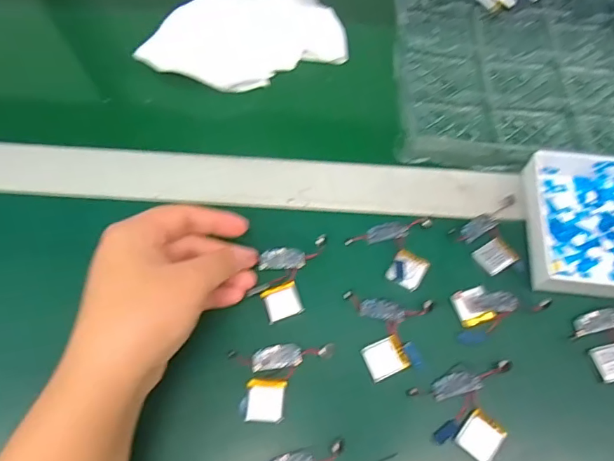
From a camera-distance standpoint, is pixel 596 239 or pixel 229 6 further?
pixel 229 6

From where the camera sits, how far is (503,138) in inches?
13.93

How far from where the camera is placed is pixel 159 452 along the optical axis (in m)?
0.26

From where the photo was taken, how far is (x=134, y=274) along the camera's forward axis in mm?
255

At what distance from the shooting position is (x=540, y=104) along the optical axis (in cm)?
37.4

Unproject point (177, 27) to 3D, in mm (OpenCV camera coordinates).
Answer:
(-113, -179, 419)

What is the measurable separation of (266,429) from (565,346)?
0.19 meters

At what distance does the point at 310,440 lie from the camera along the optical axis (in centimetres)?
26.7

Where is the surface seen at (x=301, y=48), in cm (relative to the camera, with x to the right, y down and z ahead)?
(-0.4, -16.2, 41.2)

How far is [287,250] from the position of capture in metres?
0.32

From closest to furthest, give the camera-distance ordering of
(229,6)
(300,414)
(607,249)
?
(300,414)
(607,249)
(229,6)

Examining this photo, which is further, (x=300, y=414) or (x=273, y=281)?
(x=273, y=281)

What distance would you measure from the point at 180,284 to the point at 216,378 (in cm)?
6.6

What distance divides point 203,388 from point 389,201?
0.578ft

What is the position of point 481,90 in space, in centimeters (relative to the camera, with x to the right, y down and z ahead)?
(14.7, -11.8, 37.8)

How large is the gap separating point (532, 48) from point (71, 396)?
0.44 metres

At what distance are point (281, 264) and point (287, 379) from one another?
0.247 ft

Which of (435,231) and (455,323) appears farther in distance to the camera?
(435,231)

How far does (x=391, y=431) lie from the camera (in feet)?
0.88

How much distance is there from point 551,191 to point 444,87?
0.409 ft

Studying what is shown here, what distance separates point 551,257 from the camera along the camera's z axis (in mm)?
312

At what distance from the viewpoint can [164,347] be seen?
0.24 metres

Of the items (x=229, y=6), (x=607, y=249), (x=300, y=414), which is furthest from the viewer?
(x=229, y=6)
